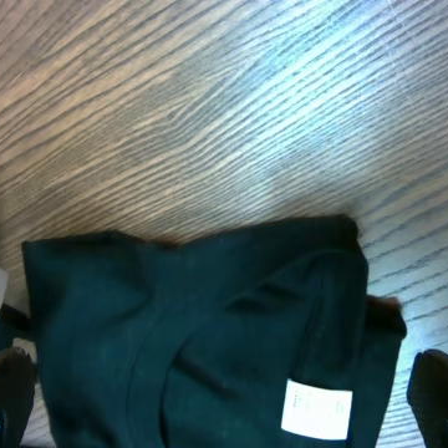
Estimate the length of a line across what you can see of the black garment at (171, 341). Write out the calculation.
Real span ~ 23.6 cm
Opposite edges: (38, 350), (403, 328)
Apparent span = sqrt((403 - 38)**2 + (350 - 328)**2) = 366 px
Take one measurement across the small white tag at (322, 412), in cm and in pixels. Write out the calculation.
Real span ~ 3.4 cm
Opposite edges: (284, 405), (349, 417)
Apparent span = sqrt((349 - 284)**2 + (417 - 405)**2) = 66 px
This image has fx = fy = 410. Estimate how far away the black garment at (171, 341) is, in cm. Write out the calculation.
Depth = focal length * real span / apparent span = 410 * 23.6 / 366 = 26.4 cm
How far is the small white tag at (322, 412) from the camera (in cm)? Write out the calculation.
Depth = focal length * real span / apparent span = 410 * 3.4 / 66 = 21.1 cm
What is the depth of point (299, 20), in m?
0.201
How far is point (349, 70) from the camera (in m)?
0.200
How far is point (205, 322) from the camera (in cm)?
24.5
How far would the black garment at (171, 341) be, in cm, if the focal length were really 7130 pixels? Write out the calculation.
Depth = focal length * real span / apparent span = 7130 * 23.6 / 366 = 459.7 cm
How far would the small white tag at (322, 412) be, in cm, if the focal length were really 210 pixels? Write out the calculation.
Depth = focal length * real span / apparent span = 210 * 3.4 / 66 = 10.8 cm
